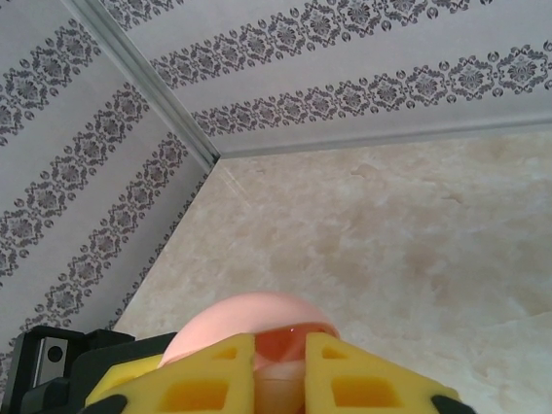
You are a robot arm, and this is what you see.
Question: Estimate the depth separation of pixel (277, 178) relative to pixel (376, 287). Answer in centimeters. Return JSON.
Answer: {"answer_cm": 24.1}

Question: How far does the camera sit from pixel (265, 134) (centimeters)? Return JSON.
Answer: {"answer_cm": 79.1}

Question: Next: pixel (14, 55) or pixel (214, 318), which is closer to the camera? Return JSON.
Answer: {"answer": "pixel (214, 318)"}

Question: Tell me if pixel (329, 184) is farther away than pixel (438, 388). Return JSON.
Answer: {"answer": true}

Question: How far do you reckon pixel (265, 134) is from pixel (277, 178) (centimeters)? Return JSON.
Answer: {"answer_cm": 12.7}

